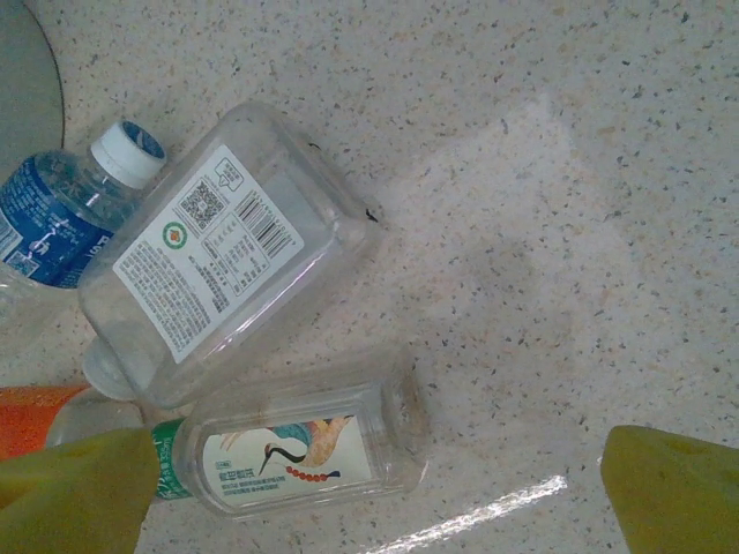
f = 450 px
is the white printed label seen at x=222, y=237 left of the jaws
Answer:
yes
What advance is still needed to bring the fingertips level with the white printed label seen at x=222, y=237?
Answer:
Looks like 12.1 centimetres.
